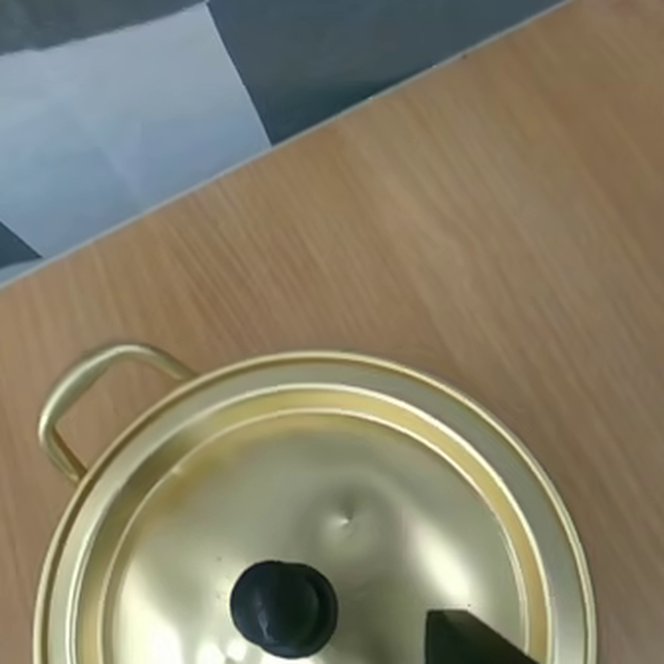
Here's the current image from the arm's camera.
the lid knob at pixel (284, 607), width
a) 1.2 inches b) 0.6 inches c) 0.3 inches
a
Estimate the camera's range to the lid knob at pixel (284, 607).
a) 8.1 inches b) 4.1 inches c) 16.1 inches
a
